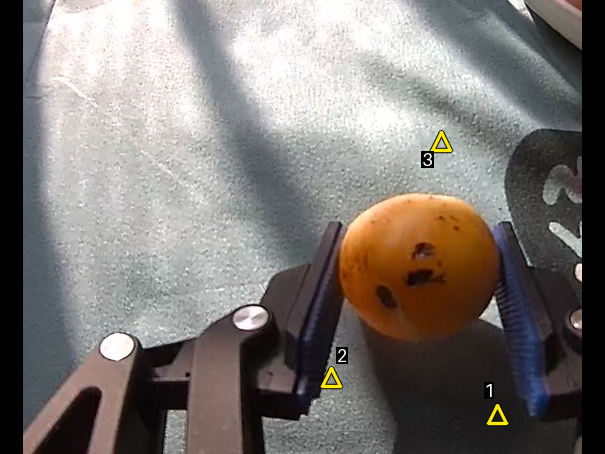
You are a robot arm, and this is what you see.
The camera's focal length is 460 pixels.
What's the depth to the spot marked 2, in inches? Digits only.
5.0
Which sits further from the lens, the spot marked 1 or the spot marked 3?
spot marked 3
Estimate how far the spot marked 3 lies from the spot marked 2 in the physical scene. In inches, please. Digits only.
3.5
